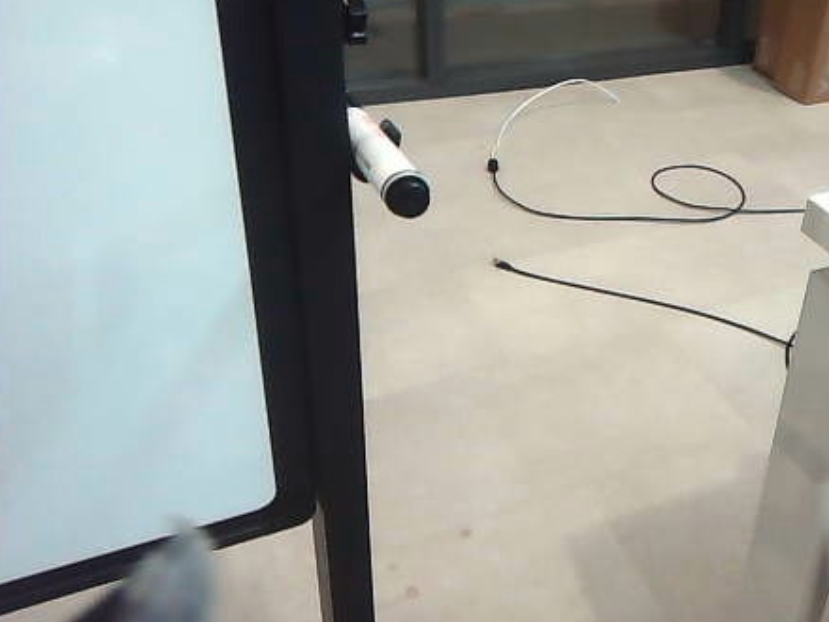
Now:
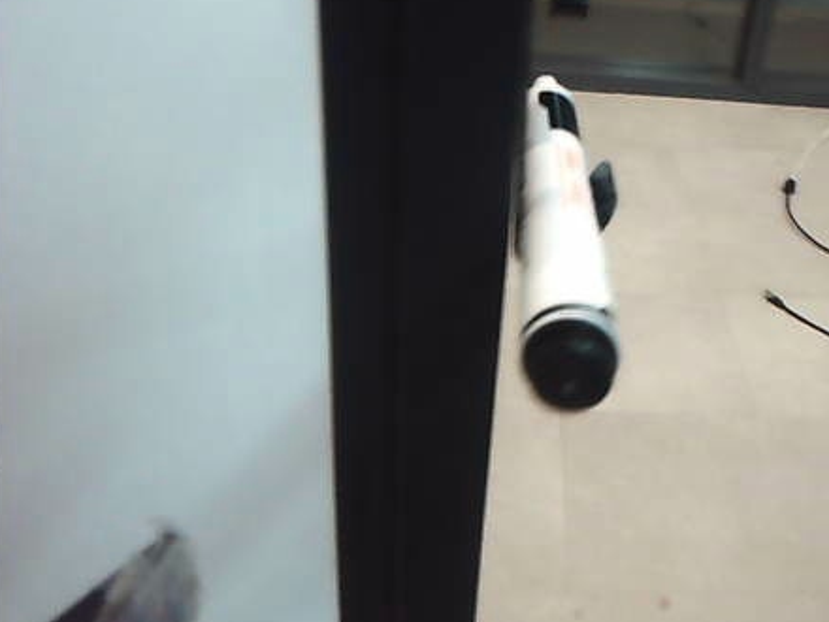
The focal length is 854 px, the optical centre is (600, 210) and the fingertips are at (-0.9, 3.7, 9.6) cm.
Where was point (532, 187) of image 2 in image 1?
[355, 133]
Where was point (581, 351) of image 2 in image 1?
[414, 187]
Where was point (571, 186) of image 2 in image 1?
[373, 130]
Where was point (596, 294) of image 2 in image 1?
[413, 166]
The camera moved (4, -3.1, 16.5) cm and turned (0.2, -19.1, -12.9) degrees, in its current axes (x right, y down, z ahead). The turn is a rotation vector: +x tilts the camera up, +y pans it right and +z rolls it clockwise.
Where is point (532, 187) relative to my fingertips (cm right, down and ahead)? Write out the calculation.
Match in image 1: (355, 133)
Lens distortion: small
Without the rotation = (355, 133) rotated by (-0.2, 19.1, 12.9) degrees = (666, 119)
Disparity in x = 666 − 532 = 134 px
Pixels from centre = 666 − 600 = 66 px
Depth = (focal length × move right − pixels from centre × move ahead) / disparity = (854 × 4 − 66 × 16.5) / 134 = (3416 − 1089) / 134 = 2327 / 134 = 17.4 cm
Right of the camera = (x − centre x) × depth / focal length = (532 − 600) × 17.4 / 854 = -1.4 cm
Down from the camera = (y − centre y) × depth / focal length = (187 − 210) × 17.4 / 854 = -0.5 cm
Offset = (right, down, depth) − fingertips = (-1.4, -0.5, 17.4) − (-0.9, 3.7, 9.6) = (-0.5, -4.2, 7.8) cm
Between the fingers? no
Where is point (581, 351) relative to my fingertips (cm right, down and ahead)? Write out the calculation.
Match in image 1: (414, 187)
Lens distortion: small
Without the rotation = (414, 187) rotated by (-0.2, 19.1, 12.9) degrees = (709, 182)
Disparity in y = 182 − 351 = -169 px
Pixels from centre = 182 − 210 = -28 px
Depth = (focal length × move down − pixels from centre × move ahead) / disparity = (854 × (-3.1) − (-28) × 16.5) / (-169) = (-2647.4 − (-462)) / (-169) = -2185.4 / (-169) = 12.9 cm
Right of the camera = (x − centre x) × depth / focal length = (581 − 600) × 12.9 / 854 = -0.3 cm
Down from the camera = (y − centre y) × depth / focal length = (351 − 210) × 12.9 / 854 = 2.1 cm
Offset = (right, down, depth) − fingertips = (-0.3, 2.1, 12.9) − (-0.9, 3.7, 9.6) = (0.6, -1.6, 3.3) cm
Between the fingers? no
